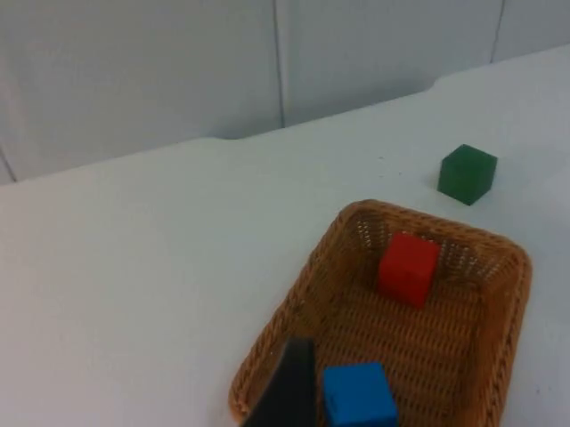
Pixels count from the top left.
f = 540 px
depth of the basket at (303, 285)
(Unit: centimetres) No need to be exact. Don't use digits.
fifty-two centimetres

What's the depth of the red cube at (408, 268) in this frame in centimetres? No need to be exact. Don't use digits.
fifty-three centimetres

I'd like to know the distance between the red cube at (408, 268) and pixel (241, 400). (Unit: centimetres) No need to be exact. Don't use digits.
twenty centimetres

Is pixel (115, 89) in excess of 32 centimetres from the lens?
yes

I'd like to know the distance between the green cube at (468, 174) and the basket at (303, 285). (Unit: centimetres) No need to be exact. Don't use digits.
twenty-eight centimetres

How much distance separates the camera from the green cube at (468, 174) in centimetres? No need to be exact. Don't use digits.
sixty-seven centimetres

For this image, determine the depth of pixel (78, 381). (Unit: centimetres) No need to be exact. Don't use digits.
fifty-two centimetres

